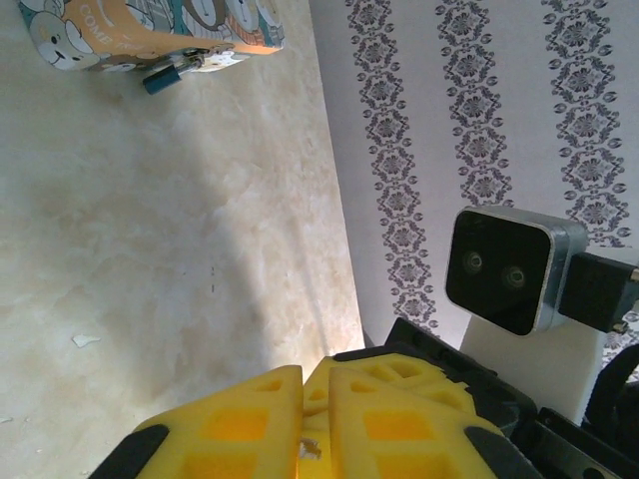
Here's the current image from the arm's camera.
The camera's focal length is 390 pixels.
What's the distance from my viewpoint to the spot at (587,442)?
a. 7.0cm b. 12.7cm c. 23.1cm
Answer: b
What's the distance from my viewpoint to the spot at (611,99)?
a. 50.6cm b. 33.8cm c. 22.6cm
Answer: a
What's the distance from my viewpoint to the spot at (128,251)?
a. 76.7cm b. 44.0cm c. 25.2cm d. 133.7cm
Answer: c
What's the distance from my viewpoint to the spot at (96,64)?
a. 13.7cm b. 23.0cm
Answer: b
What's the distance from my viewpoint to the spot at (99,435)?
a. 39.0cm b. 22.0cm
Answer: b
